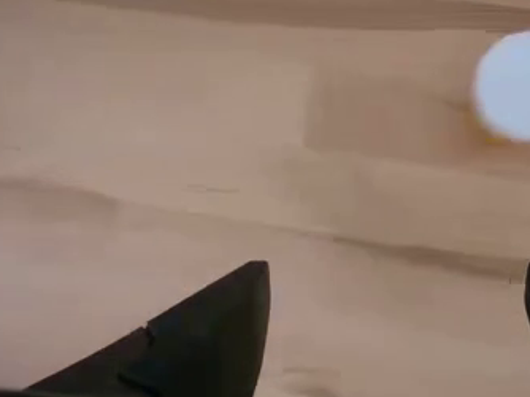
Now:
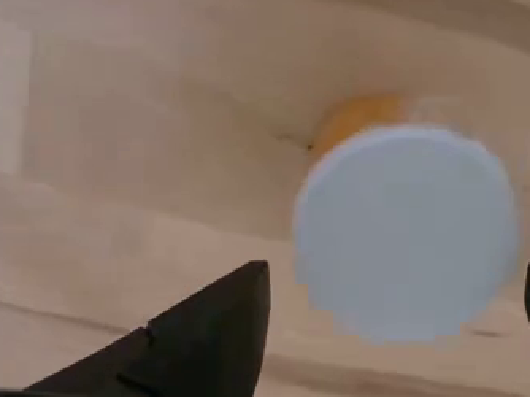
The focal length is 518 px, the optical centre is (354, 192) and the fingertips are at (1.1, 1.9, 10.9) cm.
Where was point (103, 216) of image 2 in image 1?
[353, 165]
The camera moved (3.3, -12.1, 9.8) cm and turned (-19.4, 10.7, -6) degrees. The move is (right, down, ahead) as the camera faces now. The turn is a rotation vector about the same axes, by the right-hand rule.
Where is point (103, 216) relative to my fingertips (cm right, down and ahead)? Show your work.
Match in image 1: (353, 165)
Lens distortion: small
Without the rotation = (353, 165) rotated by (19.4, -10.7, 6) degrees = (263, -29)
Parallax in y = -29 − 216 = -245 px
Pixels from centre = -29 − 192 = -221 px
Depth = (focal length × move down − pixels from centre × move ahead) ÷ parallax = (518 × (-12.1) − (-221) × 9.8) ÷ (-245) = (-6267.8 − (-2165.8)) ÷ (-245) = -4102 ÷ (-245) = 16.7 cm
Right of the camera = (x − centre x) × depth ÷ focal length = (103 − 354) × 16.7 ÷ 518 = -8.1 cm
Down from the camera = (y − centre y) × depth ÷ focal length = (216 − 192) × 16.7 ÷ 518 = 0.8 cm
Offset = (right, down, depth) − fingertips = (-8.1, 0.8, 16.7) − (1.1, 1.9, 10.9) = (-9.2, -1.1, 5.8) cm
Between the fingers? no
